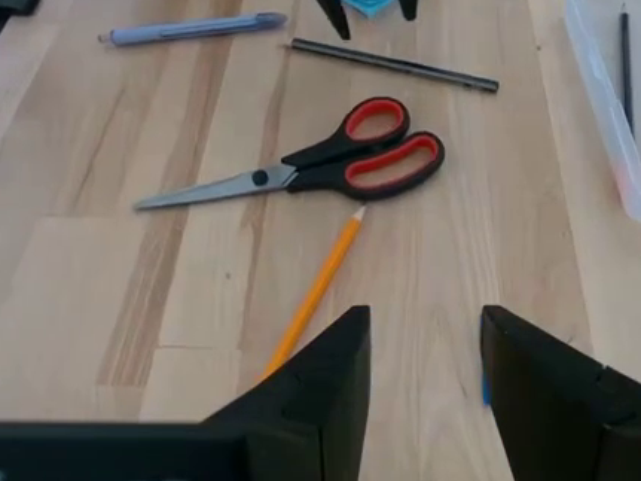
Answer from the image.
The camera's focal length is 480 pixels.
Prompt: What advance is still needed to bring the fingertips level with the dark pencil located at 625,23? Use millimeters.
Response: 309

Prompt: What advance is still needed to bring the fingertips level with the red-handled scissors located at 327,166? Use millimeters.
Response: 205

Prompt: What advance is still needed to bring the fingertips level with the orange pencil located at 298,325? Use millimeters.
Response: 132

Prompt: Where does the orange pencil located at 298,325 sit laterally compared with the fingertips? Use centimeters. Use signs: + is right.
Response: -5

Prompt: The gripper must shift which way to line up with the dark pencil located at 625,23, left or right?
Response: right

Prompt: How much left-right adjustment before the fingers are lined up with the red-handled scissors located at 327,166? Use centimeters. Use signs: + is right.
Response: -4

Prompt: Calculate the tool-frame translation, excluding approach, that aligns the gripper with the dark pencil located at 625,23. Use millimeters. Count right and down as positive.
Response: [179, -83]

